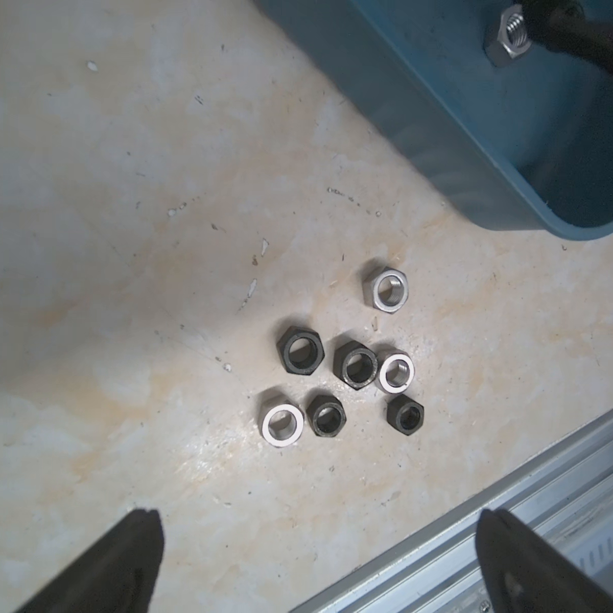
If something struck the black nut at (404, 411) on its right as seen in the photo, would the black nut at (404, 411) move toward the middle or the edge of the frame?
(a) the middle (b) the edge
a
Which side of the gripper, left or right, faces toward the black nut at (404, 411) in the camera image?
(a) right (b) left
a
